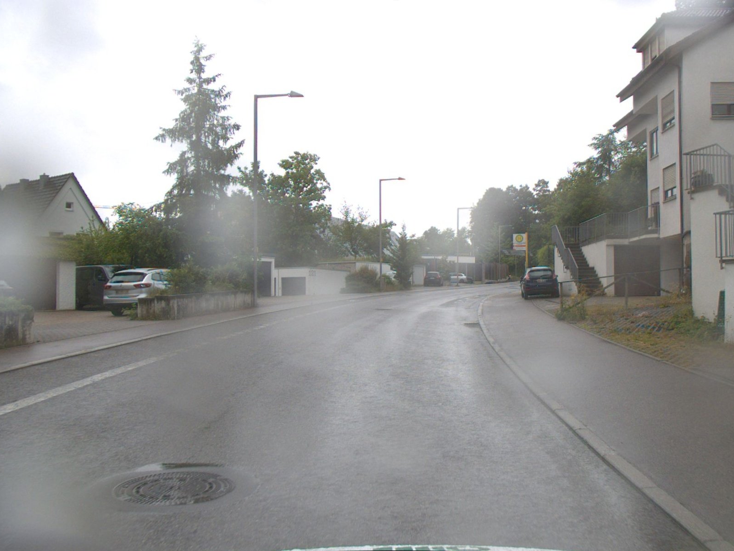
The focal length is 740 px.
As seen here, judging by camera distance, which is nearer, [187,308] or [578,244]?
[187,308]

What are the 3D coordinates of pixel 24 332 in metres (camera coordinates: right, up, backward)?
(-6.41, -1.01, -14.10)

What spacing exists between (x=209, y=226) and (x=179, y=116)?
448 centimetres

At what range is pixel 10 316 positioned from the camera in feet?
44.5

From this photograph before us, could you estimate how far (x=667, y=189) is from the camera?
1175 inches

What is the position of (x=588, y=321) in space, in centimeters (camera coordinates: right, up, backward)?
(623, -123, -2061)

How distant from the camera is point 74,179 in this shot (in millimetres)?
54214

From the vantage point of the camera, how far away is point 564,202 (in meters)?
43.4

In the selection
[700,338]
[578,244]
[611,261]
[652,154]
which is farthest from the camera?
[578,244]

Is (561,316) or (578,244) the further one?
(578,244)

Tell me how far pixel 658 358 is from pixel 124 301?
1753 centimetres

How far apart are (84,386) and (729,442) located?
786 centimetres

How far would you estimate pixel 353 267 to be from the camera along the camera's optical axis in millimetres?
62847

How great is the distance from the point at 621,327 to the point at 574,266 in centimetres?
1724

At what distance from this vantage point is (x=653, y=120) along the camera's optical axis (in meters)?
35.1

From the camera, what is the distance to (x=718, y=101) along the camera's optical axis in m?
27.8

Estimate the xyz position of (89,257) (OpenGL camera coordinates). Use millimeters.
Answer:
(-13710, 836, -37063)

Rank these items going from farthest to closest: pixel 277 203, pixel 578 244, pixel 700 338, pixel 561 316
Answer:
pixel 277 203 → pixel 578 244 → pixel 561 316 → pixel 700 338

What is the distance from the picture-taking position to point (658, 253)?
3380cm

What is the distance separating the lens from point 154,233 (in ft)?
99.6

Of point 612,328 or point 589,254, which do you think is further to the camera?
point 589,254

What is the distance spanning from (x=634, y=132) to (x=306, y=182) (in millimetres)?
35151

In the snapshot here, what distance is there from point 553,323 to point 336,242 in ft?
163
